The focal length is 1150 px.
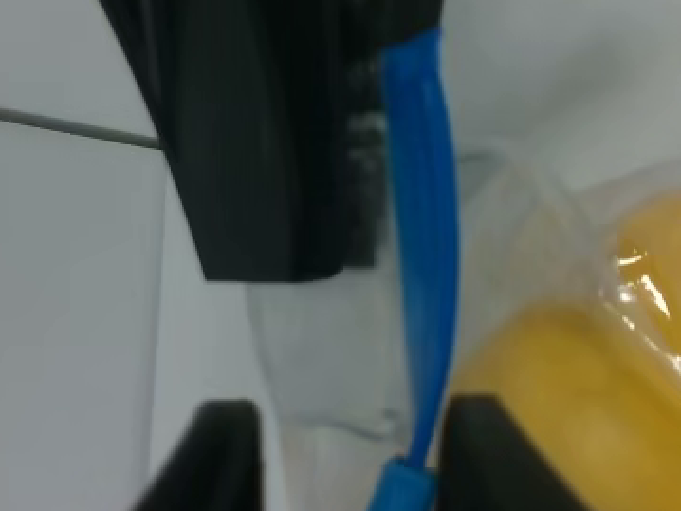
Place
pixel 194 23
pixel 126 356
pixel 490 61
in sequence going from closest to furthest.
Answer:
pixel 194 23 < pixel 490 61 < pixel 126 356

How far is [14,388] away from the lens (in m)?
0.484

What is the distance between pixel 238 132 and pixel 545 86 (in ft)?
0.697

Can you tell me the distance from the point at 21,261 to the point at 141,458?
100mm

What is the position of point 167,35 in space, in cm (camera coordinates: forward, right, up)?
(13.3, -2.0, 2.6)

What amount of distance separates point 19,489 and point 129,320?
3.44 inches

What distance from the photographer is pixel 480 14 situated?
351mm

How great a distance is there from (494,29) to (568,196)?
66 mm

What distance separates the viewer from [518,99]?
13.22 inches

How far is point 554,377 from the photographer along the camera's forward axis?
0.866 ft

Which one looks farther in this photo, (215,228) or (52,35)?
(52,35)

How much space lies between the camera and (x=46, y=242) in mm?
512

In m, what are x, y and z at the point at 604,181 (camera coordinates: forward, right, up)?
(0.307, 0.070, 0.020)

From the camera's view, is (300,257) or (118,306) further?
(118,306)

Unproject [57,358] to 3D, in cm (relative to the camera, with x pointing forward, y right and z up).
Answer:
(49.7, -12.1, -4.4)

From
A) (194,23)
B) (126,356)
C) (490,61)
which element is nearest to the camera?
(194,23)

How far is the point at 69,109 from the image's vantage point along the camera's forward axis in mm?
540

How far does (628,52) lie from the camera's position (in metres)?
0.305

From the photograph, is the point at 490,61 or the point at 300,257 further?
the point at 490,61

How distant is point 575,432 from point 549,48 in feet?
0.398

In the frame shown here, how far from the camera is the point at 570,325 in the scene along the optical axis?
275 millimetres

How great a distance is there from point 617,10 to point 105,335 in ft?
0.947

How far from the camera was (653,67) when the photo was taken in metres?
0.298
